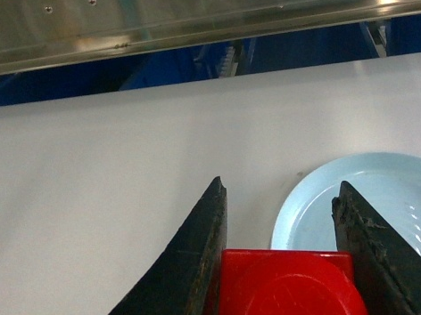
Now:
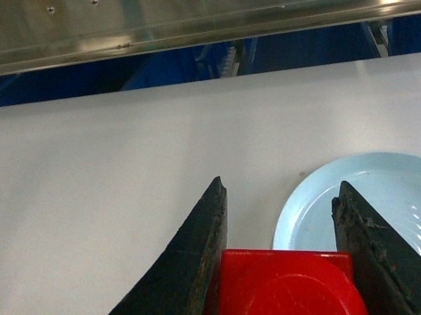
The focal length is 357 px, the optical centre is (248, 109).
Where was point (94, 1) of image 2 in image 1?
[92, 0]
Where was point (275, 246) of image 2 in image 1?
[273, 246]
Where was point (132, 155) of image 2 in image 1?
[130, 155]
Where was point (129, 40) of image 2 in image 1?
[127, 40]
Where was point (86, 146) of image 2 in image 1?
[85, 146]
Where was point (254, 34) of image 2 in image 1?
[252, 34]
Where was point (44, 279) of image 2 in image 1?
[42, 280]
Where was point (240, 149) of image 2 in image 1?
[238, 149]
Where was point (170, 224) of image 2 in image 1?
[169, 224]
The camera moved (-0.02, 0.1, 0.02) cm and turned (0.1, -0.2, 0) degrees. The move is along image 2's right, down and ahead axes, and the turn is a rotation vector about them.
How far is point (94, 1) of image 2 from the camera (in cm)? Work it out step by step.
In image 1: (92, 0)
Lens distortion: small
Corrected for the turn = (92, 0) rotated by (-0.1, 0.2, 0) degrees = (94, 1)
Disparity in x = 94 - 94 = 0 px, too small to triangulate
Depth by eye ≈ 39.5 cm
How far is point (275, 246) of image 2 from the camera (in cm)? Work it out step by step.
In image 1: (273, 246)
Lens distortion: small
Corrected for the turn = (273, 246) rotated by (-0.1, 0.2, 0) degrees = (274, 247)
Disparity in x = 274 - 275 = -1 px, too small to triangulate
Depth by eye ≈ 28.7 cm
